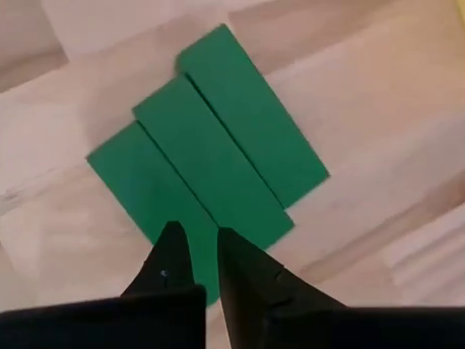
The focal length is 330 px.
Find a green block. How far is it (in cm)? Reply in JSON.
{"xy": [215, 62], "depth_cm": 13.2}
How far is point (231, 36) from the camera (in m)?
0.133
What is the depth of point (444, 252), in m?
0.156
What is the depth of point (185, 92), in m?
0.130
